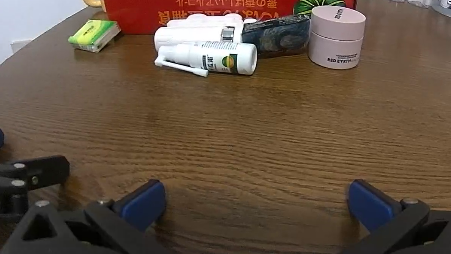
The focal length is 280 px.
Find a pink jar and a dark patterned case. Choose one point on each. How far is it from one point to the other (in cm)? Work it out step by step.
Pink jar: pixel (336, 37), depth ≈ 24.6 cm
Dark patterned case: pixel (277, 35), depth ≈ 25.8 cm
Difference across the image ≈ 5.5 cm
Depth difference = 25.8 - 24.6 = 1.2 cm
Straight-line distance = sqrt(difference across the image^2 + depth difference^2) = sqrt(5.5^2 + 1.2^2) = 5.6 cm
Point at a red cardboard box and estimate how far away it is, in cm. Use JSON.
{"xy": [220, 4], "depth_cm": 30.4}
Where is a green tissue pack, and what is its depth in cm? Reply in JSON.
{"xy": [95, 35], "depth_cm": 30.6}
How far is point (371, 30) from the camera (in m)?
0.359
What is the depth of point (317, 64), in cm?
27.4
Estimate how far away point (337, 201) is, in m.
0.150
